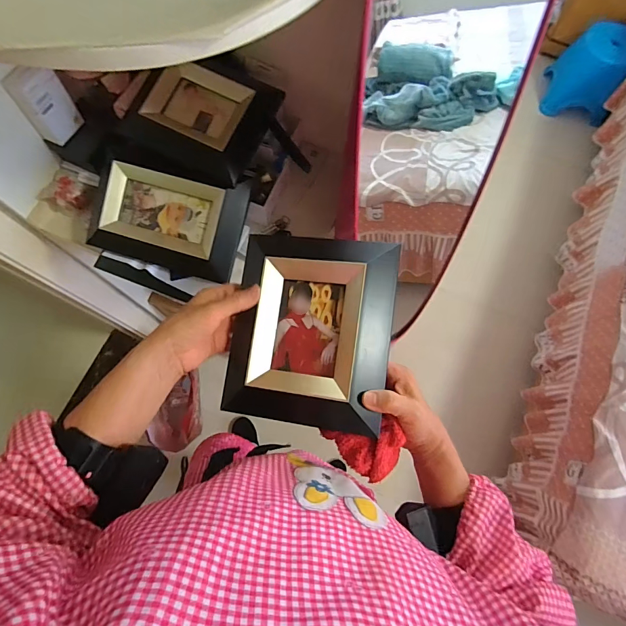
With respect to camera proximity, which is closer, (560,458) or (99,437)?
(99,437)

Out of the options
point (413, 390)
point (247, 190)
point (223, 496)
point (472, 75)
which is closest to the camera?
point (223, 496)

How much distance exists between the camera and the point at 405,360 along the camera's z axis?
2154mm

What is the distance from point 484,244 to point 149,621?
1980mm

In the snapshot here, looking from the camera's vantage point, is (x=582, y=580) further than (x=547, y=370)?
No

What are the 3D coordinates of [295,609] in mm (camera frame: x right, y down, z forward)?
(-9, 155, 204)

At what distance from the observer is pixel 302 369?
41.8 cm

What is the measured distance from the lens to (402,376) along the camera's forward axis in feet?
1.340

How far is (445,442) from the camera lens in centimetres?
40.9

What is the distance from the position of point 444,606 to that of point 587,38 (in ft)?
7.241

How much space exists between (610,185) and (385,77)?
1.028 m

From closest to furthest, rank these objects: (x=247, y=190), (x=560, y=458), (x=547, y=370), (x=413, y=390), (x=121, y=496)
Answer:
(x=121, y=496) → (x=413, y=390) → (x=247, y=190) → (x=560, y=458) → (x=547, y=370)

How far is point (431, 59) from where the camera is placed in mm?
1642

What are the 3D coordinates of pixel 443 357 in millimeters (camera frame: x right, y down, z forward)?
(680, 232, 2033)

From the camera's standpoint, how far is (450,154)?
53.23 inches

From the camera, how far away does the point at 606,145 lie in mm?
1545

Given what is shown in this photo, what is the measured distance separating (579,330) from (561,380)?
0.166 metres

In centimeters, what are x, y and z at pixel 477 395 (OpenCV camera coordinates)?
(79.1, 39.8, 186.8)

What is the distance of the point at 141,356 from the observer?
0.362 metres

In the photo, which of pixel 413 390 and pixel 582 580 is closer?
pixel 413 390

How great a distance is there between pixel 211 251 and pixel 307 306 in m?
0.252

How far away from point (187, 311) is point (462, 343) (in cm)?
179.9

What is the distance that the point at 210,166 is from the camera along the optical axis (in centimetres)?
58.3
